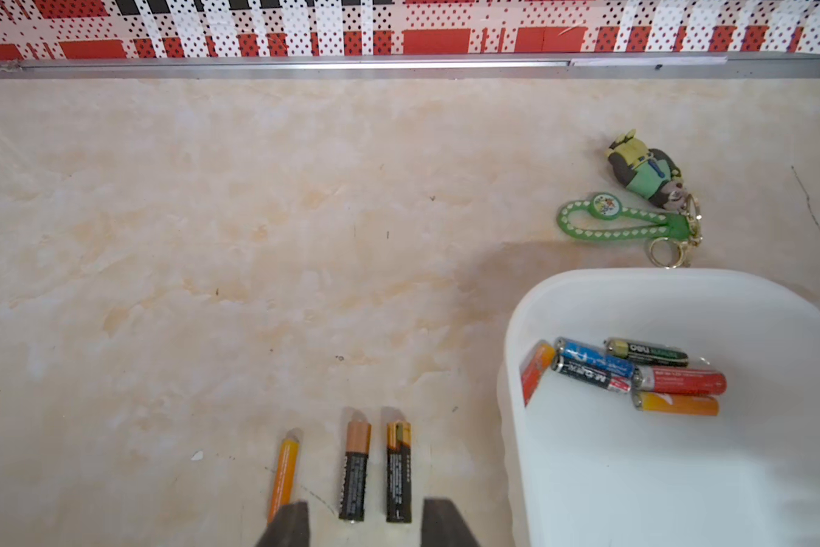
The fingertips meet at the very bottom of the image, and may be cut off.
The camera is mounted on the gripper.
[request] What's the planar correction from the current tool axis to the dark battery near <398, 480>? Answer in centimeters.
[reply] right 2 and down 10
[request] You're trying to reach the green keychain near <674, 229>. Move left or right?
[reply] right
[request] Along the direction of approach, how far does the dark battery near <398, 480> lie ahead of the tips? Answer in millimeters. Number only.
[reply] 93
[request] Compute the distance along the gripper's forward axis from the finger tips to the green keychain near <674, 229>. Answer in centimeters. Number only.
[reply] 22
